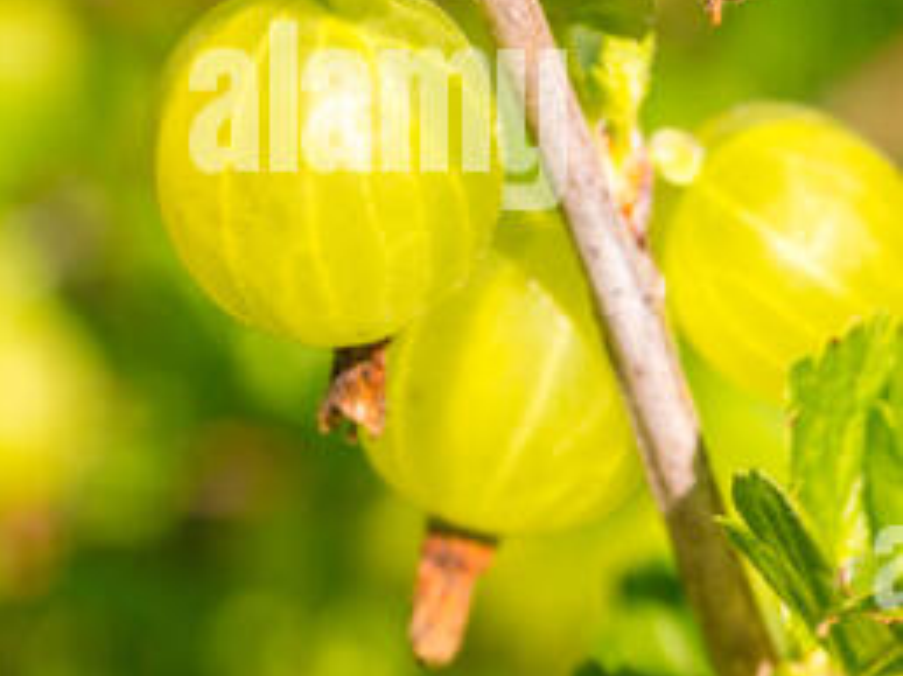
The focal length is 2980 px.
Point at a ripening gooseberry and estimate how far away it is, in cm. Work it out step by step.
Position in the image: (502, 422)
Edges: (439, 663), (551, 211)
Size in pixels = sqrt((551 - 439)**2 + (663 - 211)**2) = 466 px
Real size ~ 2.6 cm
Depth = focal length * real size / size in pixels = 2980 * 2.6 / 466 = 16.6 cm
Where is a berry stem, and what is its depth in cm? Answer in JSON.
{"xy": [614, 281], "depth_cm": 15.4}
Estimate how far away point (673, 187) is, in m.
0.172
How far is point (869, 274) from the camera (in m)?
0.169
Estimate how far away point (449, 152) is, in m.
0.146
